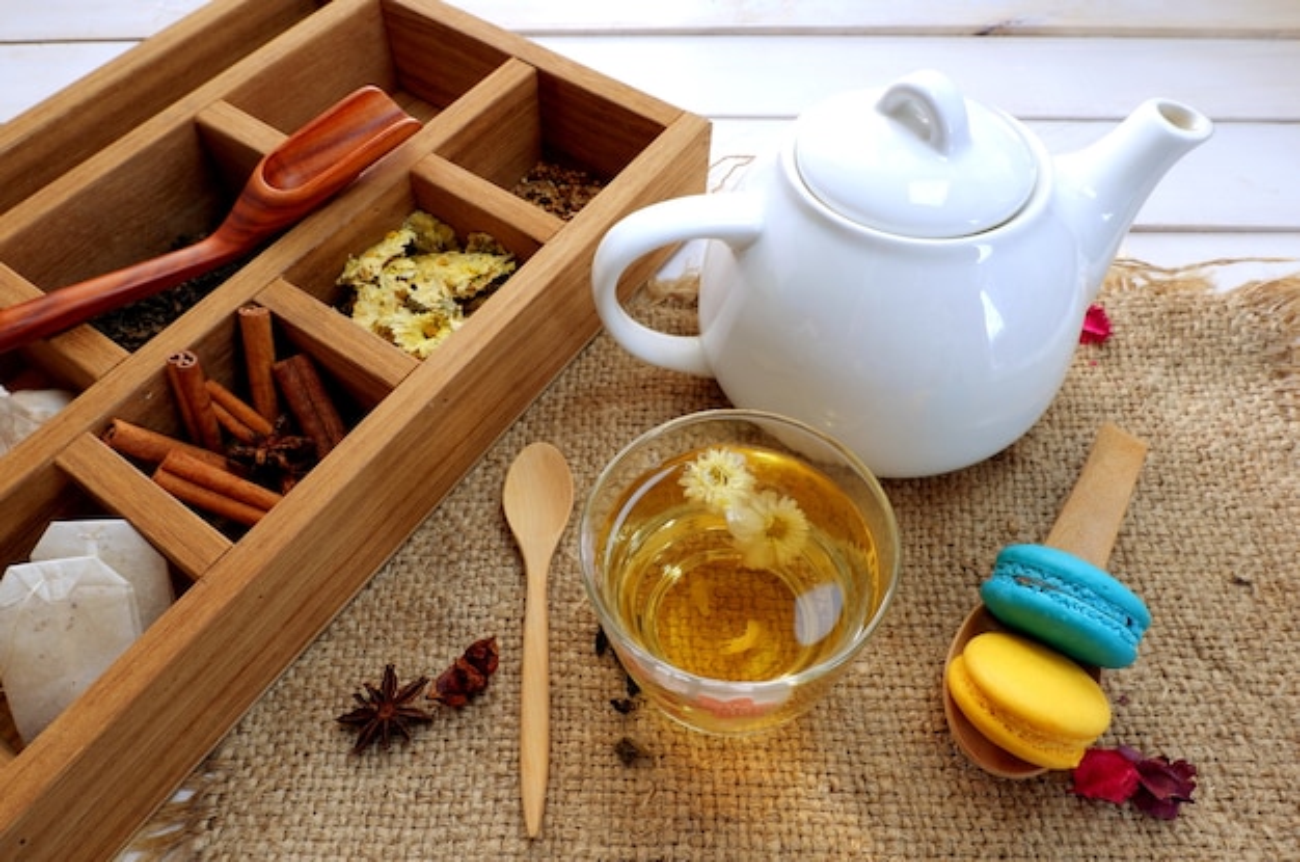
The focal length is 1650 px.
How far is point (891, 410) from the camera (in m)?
0.493
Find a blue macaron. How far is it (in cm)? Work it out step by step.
Pixel: (1066, 605)
Opposite edges: (993, 568), (1141, 640)
Span in pixels = √((1141 − 993)² + (640 − 568)²) = 165 px
Real span ≈ 4.7 cm
Depth = focal length × real span / span in pixels = 1650 × 4.7 / 165 = 47.0 cm
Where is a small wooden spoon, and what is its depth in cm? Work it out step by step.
Pixel: (536, 543)
Opposite edges: (532, 833), (540, 443)
Span in pixels = √((540 − 532)² + (833 − 443)²) = 390 px
Real span ≈ 12.5 cm
Depth = focal length × real span / span in pixels = 1650 × 12.5 / 390 = 52.9 cm
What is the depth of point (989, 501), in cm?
54.0
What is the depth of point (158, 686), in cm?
44.7
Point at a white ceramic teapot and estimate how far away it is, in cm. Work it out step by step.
Pixel: (900, 266)
Opposite edges: (617, 341), (1207, 138)
Span in pixels = √((1207 − 617)² + (341 − 138)²) = 624 px
Real span ≈ 18.2 cm
Depth = focal length × real span / span in pixels = 1650 × 18.2 / 624 = 48.1 cm
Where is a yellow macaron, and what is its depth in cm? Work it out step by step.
Pixel: (1028, 698)
Opposite edges: (956, 657), (1095, 738)
Span in pixels = √((1095 − 956)² + (738 − 657)²) = 161 px
Real span ≈ 4.6 cm
Depth = focal length × real span / span in pixels = 1650 × 4.6 / 161 = 47.1 cm
